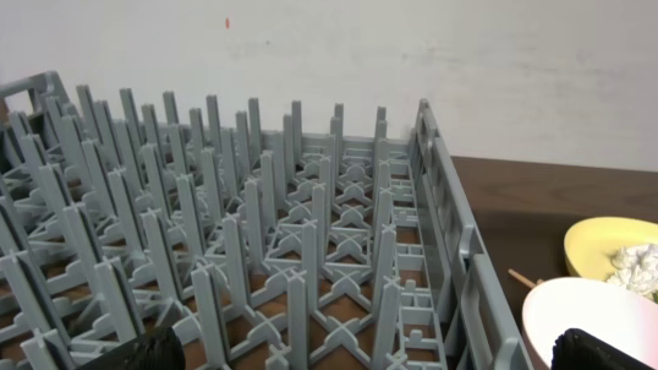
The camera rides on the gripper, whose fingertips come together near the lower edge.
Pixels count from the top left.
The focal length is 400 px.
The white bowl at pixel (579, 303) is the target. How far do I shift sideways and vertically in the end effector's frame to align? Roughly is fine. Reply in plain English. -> It's 16 cm right and 12 cm down.
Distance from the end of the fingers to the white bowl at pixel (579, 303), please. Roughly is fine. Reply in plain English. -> I estimate 26 cm.
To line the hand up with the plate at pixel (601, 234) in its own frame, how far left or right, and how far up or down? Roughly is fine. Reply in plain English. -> Move the gripper 25 cm right and 14 cm down.
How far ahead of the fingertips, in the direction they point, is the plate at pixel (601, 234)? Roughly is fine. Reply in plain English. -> 30 cm more.
